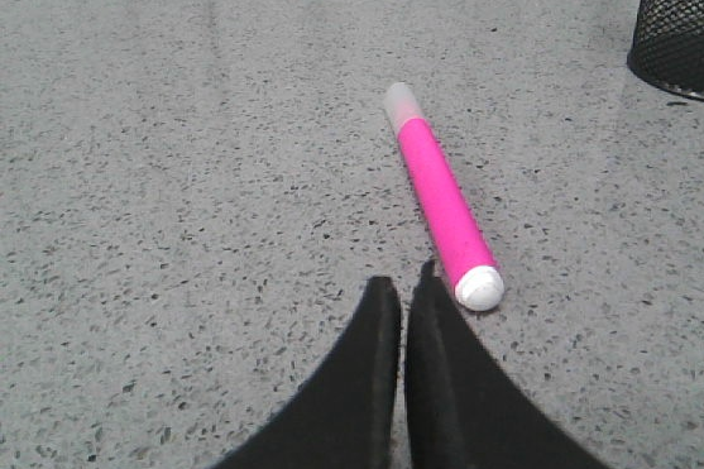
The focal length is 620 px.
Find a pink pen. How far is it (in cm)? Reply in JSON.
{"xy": [468, 258], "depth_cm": 18.8}
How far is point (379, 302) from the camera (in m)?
0.100
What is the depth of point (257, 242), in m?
0.219
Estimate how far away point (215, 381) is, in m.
0.171
